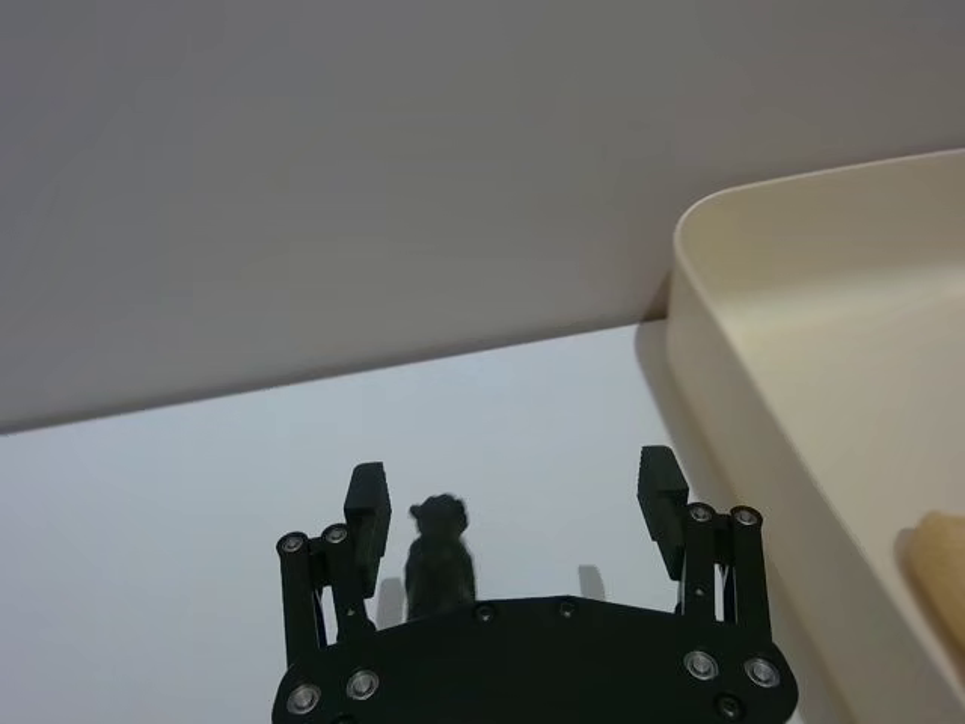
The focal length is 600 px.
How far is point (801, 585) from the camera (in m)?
0.208
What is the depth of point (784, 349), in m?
0.317
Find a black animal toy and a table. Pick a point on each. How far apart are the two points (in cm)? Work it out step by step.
Black animal toy: pixel (436, 549), depth: about 20.3 cm
Table: pixel (180, 500), depth: about 27.1 cm
Gap in the image plane: about 12.3 cm
Depth gap = 27.1 - 20.3 = 6.8 cm
Total distance = sqrt(gap in the image plane^2 + depth gap^2) = sqrt(12.3^2 + 6.8^2) = 14.1 cm
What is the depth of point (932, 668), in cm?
14.8
